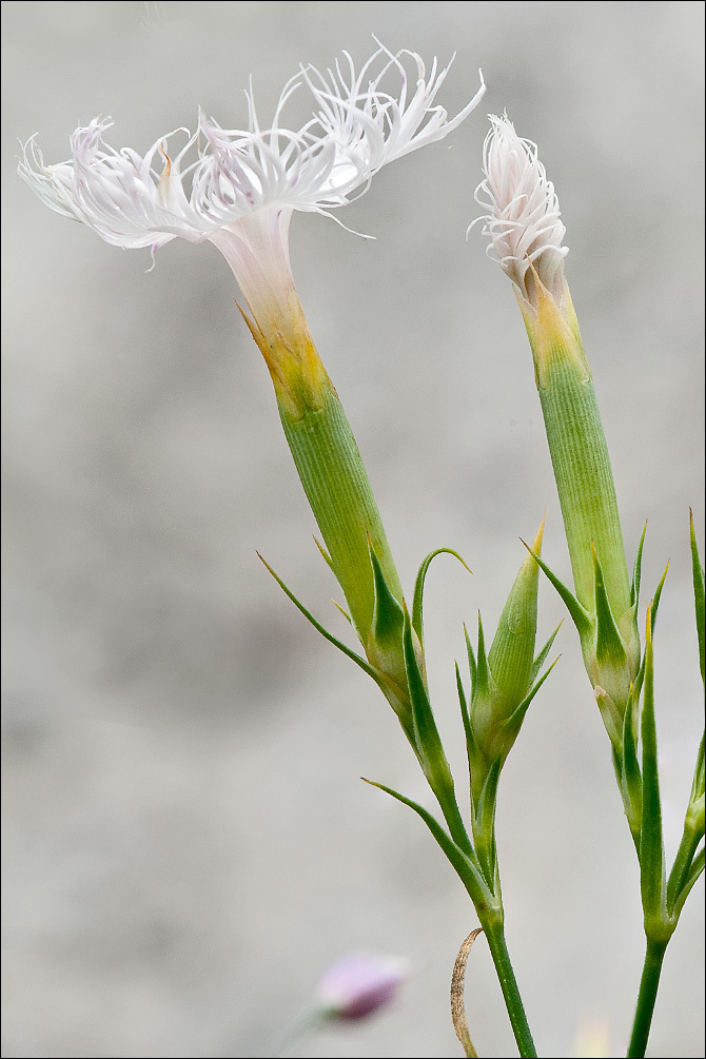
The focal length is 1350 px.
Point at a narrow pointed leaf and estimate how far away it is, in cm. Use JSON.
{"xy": [649, 797], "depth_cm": 9.0}
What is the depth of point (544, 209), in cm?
9.9
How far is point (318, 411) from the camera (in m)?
0.10
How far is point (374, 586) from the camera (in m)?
0.10
